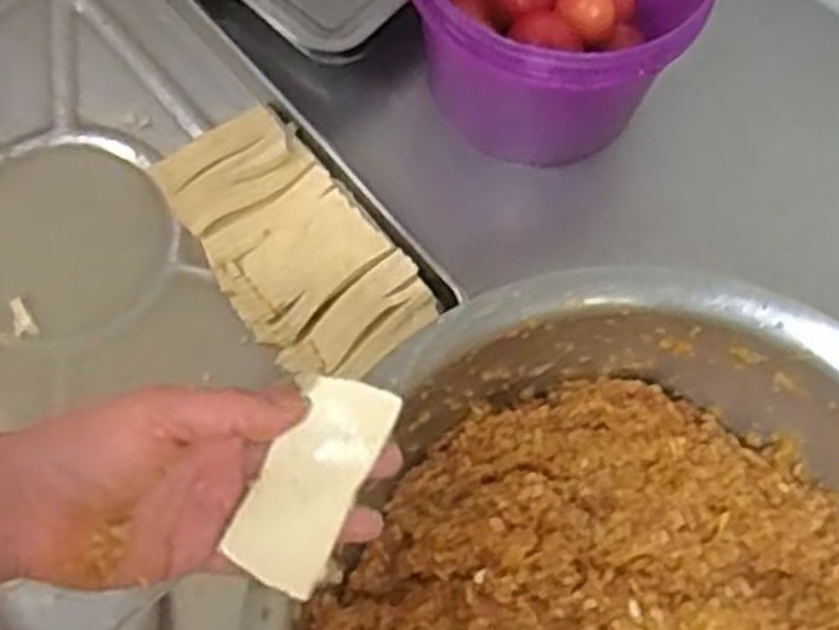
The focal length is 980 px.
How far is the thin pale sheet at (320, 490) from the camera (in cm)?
49.4
